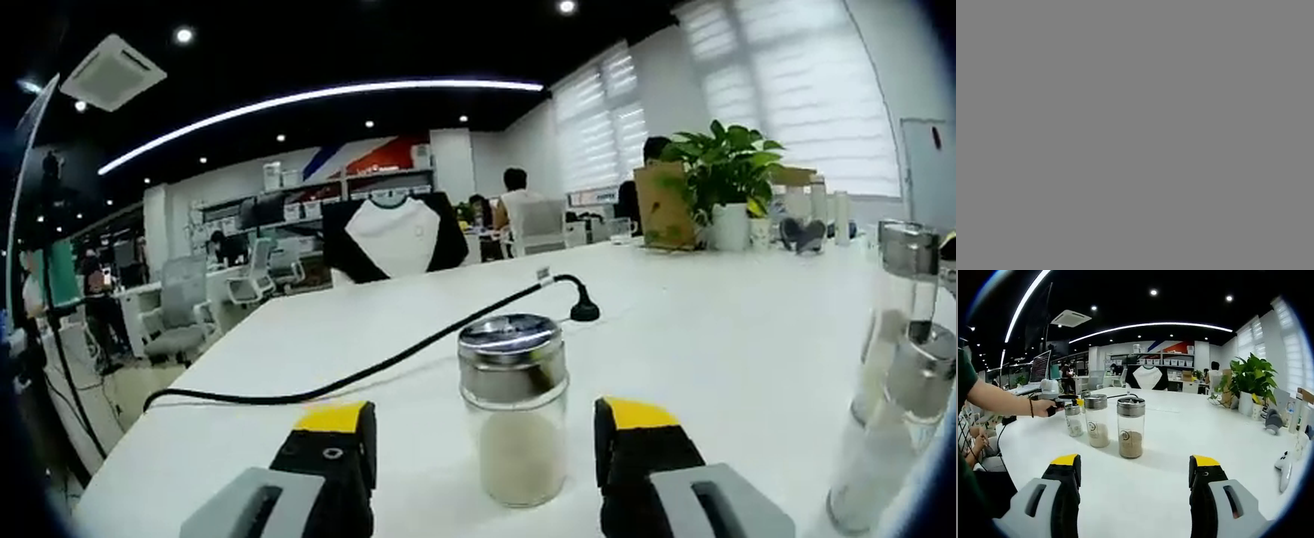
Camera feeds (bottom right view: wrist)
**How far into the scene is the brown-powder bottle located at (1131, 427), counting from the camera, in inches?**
8.3 in.

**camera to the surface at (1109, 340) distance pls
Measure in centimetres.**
511.0 cm.

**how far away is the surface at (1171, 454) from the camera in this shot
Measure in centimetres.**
24.1 cm.

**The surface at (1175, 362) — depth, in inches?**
177.1 in.

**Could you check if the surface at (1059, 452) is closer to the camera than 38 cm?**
Yes.

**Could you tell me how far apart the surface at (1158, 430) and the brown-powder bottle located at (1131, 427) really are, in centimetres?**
17.1 cm.

